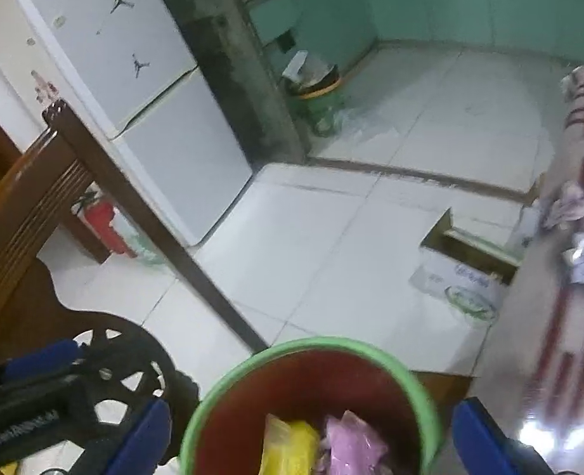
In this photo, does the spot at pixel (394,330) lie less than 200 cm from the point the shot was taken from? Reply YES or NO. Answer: YES
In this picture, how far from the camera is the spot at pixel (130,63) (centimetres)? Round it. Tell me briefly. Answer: I'd estimate 119 cm.
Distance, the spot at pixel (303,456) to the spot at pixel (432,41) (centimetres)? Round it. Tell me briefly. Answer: 267 cm or so.
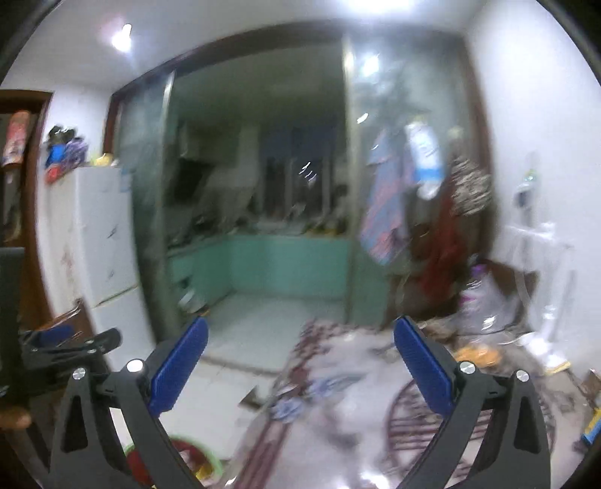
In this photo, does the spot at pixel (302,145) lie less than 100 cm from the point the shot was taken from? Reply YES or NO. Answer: NO
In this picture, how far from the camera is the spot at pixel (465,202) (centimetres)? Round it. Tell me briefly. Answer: I'd estimate 80 cm.
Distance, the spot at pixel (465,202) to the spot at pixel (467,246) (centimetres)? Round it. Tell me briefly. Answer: 33 cm or so.
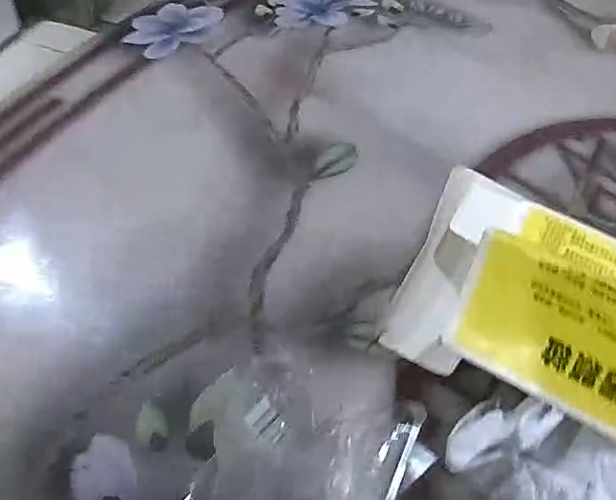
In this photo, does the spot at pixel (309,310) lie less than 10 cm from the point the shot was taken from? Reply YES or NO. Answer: NO
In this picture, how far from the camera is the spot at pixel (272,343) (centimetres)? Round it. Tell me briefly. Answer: I'd estimate 21 cm.
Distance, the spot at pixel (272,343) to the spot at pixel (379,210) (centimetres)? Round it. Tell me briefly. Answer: 8 cm or so.
